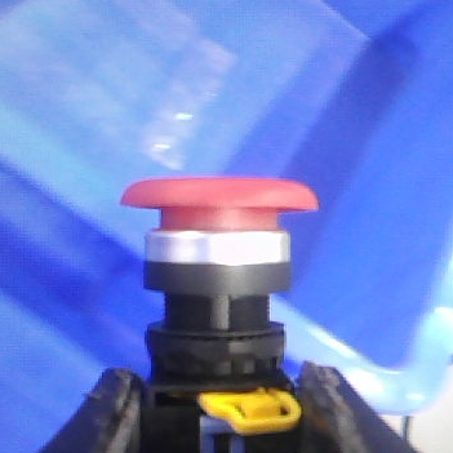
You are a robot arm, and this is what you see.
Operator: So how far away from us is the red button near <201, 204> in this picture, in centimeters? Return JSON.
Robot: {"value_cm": 11.2}
